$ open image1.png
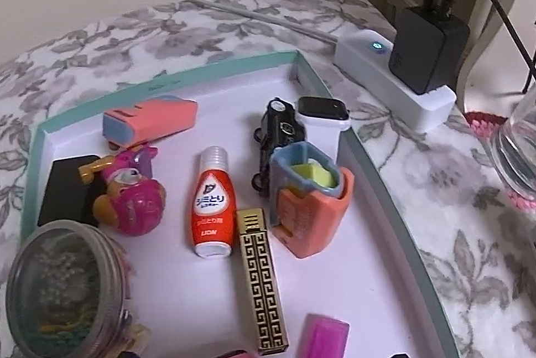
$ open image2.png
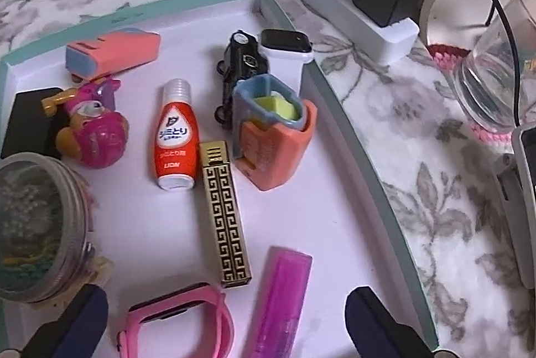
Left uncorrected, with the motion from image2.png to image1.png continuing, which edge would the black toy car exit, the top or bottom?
bottom
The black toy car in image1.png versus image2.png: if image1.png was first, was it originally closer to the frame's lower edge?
yes
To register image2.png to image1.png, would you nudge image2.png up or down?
down
